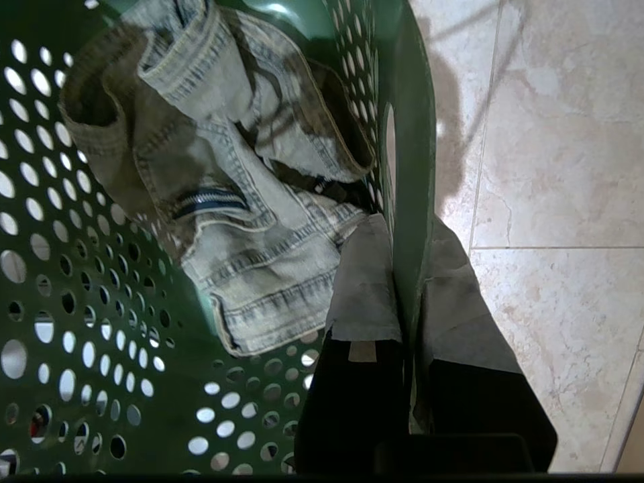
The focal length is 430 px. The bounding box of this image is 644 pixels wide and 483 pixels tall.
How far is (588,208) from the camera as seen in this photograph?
65.2 centimetres

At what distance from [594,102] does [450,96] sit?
22.0cm

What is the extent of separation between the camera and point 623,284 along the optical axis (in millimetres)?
702

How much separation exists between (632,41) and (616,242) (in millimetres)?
312

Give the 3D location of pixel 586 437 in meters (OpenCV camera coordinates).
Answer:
(0.553, 0.411, 0.835)

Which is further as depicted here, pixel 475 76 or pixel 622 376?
pixel 622 376

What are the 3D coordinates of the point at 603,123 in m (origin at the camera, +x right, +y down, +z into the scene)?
(0.423, -0.179, 0.602)

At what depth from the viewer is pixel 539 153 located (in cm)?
62.1

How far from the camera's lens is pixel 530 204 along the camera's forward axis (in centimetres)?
65.1

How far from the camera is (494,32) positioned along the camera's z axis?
564 mm

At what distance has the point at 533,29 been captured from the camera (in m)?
0.560

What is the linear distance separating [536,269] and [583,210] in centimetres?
12.2

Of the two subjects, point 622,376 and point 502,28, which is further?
point 622,376

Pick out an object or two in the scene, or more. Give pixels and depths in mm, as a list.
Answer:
- pale floor tiles (567, 135): 611 mm

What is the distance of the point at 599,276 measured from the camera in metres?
0.696

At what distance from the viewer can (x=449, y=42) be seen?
1.844 ft
